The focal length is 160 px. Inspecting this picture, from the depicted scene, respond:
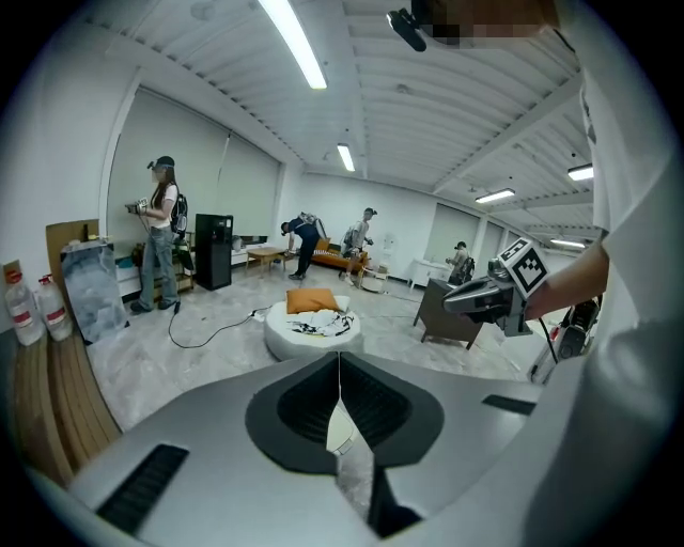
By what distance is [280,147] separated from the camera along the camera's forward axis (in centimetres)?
297.6

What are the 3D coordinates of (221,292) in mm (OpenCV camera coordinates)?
(-1653, 215, 1933)

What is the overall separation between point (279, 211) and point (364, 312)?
3.255 m

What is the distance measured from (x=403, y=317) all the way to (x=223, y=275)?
2.808 meters

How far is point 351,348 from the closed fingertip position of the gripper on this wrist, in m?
1.329

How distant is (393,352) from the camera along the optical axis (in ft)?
5.290

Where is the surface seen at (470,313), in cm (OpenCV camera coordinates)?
(23.6, 6.7, 24.4)

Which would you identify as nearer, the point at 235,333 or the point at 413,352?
the point at 235,333

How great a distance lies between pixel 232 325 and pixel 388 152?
3.920 m

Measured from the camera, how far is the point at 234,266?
9.439 feet

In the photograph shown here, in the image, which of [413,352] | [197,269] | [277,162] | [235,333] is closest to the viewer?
[235,333]

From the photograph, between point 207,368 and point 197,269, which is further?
point 197,269

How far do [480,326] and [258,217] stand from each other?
4.546 m

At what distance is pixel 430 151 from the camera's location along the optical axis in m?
2.290

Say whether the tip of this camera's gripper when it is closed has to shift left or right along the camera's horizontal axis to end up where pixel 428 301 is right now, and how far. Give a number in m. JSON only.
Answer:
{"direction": "right", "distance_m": 1.157}

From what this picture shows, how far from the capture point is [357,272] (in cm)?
425.8

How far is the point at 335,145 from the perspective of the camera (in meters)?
2.894

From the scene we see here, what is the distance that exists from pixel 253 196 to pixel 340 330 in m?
3.330

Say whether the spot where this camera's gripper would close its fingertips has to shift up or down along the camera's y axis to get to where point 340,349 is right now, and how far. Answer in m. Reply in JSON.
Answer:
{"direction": "down", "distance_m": 0.538}

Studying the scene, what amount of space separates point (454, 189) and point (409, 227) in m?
1.666

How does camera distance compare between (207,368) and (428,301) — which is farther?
(428,301)

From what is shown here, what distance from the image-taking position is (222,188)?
2.225 m

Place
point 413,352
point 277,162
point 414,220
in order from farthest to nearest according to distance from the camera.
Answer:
point 414,220, point 277,162, point 413,352

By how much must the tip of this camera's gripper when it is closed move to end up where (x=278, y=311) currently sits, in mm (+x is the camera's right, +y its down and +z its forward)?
(-619, 286, 1384)

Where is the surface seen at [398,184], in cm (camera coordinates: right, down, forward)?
(159.4, -259.9, 402.3)

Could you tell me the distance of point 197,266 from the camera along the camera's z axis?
6.059 ft

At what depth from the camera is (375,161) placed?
334.7 centimetres
